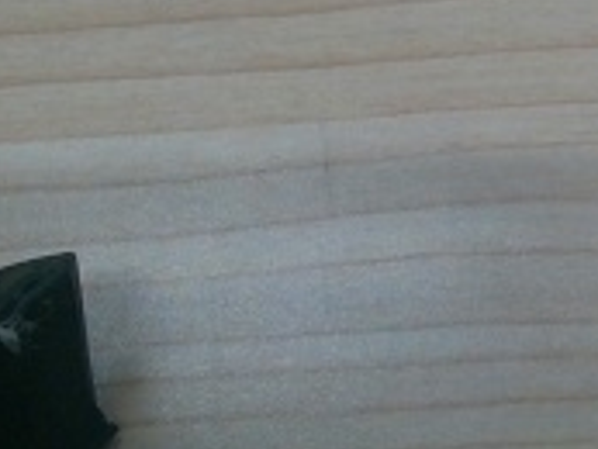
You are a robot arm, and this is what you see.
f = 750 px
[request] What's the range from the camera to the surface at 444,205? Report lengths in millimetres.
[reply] roughly 111 millimetres
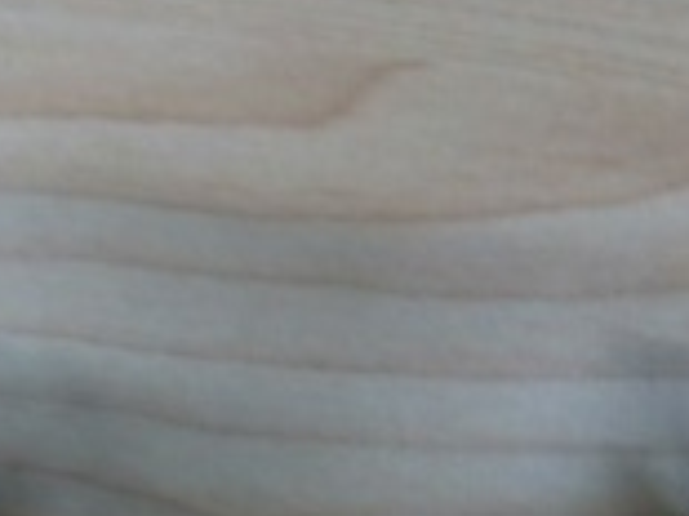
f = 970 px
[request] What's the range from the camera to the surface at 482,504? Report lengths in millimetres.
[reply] roughly 105 millimetres
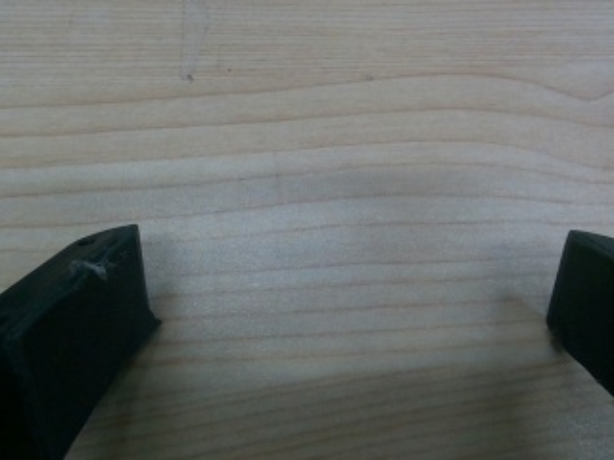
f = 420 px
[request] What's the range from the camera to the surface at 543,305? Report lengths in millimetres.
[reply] roughly 99 millimetres
